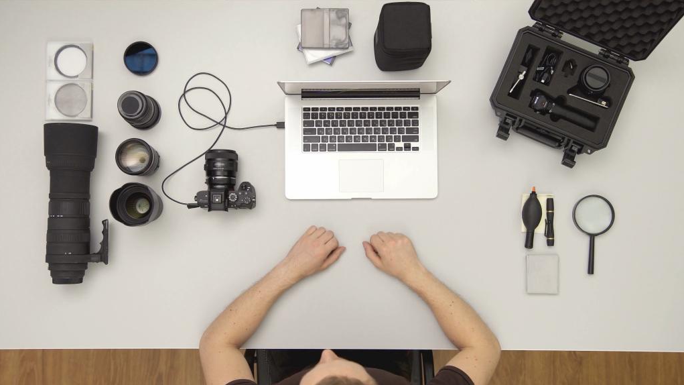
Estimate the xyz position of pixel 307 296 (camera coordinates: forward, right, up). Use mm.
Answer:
(1100, -106, -321)

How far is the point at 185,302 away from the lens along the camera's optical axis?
1.11 m

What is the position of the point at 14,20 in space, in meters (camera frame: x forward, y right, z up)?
(1.13, -1.04, 0.55)

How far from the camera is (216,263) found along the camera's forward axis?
1110 mm

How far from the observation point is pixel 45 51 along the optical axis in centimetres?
113

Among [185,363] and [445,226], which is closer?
[445,226]

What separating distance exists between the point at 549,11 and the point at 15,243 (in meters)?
1.76

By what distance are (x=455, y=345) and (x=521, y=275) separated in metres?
0.30

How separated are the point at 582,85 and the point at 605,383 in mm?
1351

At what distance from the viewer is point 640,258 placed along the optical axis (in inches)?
43.0

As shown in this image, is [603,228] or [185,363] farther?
[185,363]

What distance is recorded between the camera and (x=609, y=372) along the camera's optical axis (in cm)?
157

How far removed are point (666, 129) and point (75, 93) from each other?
1.87 m

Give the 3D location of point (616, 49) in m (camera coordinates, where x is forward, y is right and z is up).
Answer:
(1.03, 0.80, 0.41)

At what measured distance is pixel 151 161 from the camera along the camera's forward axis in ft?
3.45

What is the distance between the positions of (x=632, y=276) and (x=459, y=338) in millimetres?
578

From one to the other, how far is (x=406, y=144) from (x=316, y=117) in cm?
29

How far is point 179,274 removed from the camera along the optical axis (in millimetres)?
1107

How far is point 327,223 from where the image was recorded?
112 cm

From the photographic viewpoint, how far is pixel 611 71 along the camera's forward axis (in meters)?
1.04

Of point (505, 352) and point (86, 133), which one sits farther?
point (505, 352)
